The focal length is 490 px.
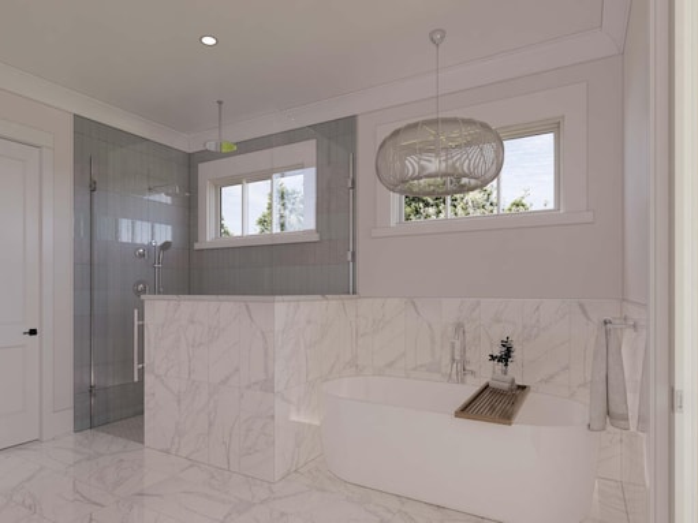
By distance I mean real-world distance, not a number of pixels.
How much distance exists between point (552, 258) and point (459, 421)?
51.1 inches

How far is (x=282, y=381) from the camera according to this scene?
9.81ft

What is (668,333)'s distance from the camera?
1.48m

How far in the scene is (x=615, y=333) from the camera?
2.26 metres

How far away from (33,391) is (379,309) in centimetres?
265

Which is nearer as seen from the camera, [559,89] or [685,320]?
[685,320]

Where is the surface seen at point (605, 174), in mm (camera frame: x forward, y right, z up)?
(3055, 1543, 528)

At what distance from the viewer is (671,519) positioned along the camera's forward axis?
144cm

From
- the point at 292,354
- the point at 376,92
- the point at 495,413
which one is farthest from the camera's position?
the point at 376,92

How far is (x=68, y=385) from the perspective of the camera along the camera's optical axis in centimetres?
369

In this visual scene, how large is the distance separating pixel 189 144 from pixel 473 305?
10.1 ft

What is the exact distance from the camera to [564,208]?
126 inches

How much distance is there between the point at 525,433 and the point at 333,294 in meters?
1.74

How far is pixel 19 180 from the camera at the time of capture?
11.3 feet

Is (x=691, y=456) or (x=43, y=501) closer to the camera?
(x=691, y=456)

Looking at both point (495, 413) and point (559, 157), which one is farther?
point (559, 157)

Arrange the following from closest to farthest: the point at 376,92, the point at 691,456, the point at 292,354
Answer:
the point at 691,456 → the point at 292,354 → the point at 376,92

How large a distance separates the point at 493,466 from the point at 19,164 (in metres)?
3.71

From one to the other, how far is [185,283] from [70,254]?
940 mm

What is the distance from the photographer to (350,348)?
3.71 meters

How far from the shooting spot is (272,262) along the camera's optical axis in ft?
11.7

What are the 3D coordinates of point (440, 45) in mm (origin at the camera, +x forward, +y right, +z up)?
(3213, 588, 1400)

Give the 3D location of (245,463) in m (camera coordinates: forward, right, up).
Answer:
(3.02, -0.65, -1.27)
